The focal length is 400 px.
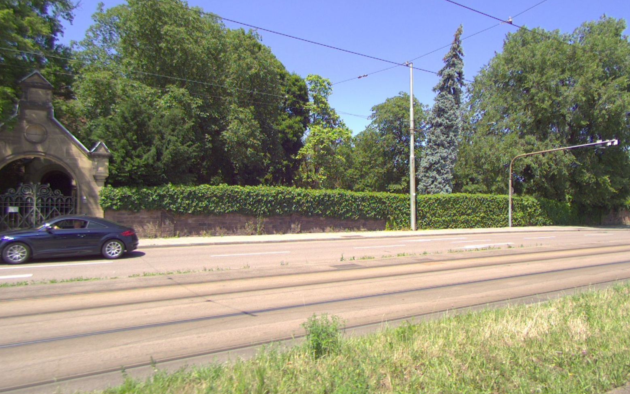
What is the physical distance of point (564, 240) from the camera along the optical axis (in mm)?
19390

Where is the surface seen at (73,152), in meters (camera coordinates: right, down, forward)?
(-10.21, -1.81, 16.71)

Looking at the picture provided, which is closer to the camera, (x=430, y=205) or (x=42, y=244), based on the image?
(x=42, y=244)

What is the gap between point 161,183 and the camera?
1850 cm

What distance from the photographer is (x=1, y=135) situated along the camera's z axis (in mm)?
15443

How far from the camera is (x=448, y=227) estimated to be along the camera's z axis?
26136 millimetres

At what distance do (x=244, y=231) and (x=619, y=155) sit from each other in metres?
31.9

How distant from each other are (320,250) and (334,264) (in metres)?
3.64

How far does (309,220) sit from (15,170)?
84.9 feet

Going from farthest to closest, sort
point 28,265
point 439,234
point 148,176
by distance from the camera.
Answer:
1. point 439,234
2. point 148,176
3. point 28,265

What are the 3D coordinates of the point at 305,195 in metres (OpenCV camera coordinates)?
(-0.57, -0.05, 22.36)

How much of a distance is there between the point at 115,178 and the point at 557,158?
108 ft

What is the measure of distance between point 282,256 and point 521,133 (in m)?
31.2

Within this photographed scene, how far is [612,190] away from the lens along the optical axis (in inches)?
1528

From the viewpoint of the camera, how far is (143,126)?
18.5 m

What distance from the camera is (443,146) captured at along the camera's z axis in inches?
1202

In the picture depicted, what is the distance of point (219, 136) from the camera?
70.7ft

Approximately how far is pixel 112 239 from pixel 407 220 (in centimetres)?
1886

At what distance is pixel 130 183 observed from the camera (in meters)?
18.1

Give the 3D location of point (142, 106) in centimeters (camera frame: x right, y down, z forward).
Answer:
(-831, -419, 1904)

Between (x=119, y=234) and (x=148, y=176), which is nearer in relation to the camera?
(x=119, y=234)

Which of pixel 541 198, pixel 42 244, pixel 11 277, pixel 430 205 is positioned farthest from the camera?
pixel 541 198

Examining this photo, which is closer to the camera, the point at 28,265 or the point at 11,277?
the point at 11,277
